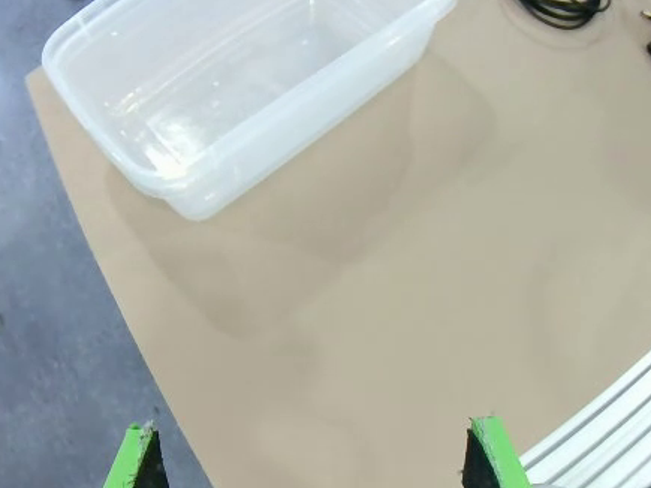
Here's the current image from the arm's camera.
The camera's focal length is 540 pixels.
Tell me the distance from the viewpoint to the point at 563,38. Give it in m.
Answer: It's 0.553 meters away.
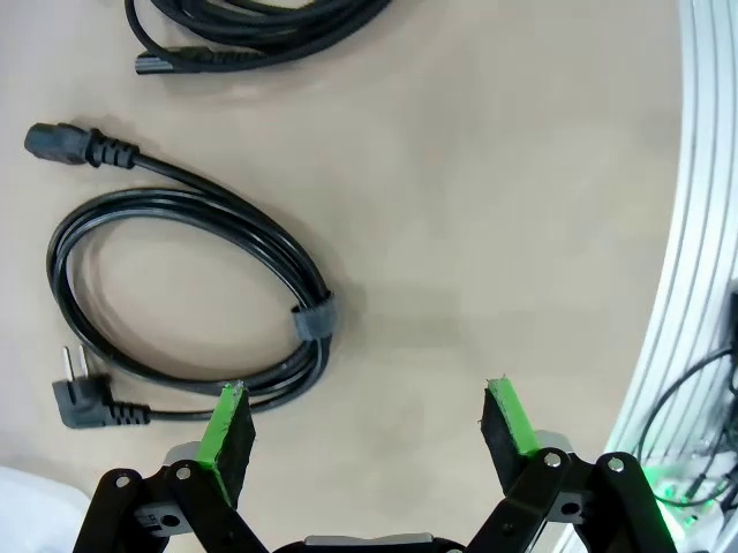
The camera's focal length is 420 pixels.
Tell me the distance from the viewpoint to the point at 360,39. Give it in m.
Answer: It's 0.157 meters away.
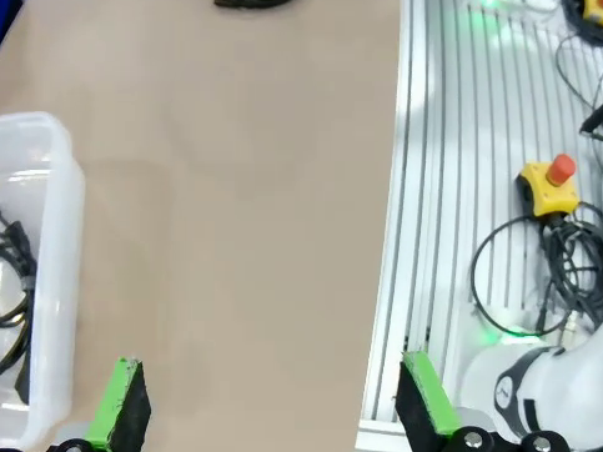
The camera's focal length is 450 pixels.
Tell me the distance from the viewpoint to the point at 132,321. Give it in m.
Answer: It's 0.456 meters away.
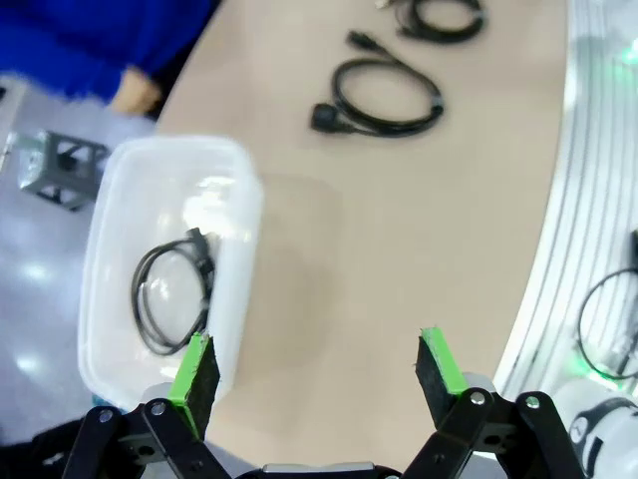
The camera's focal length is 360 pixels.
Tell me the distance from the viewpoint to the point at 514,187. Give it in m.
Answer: It's 0.403 meters away.
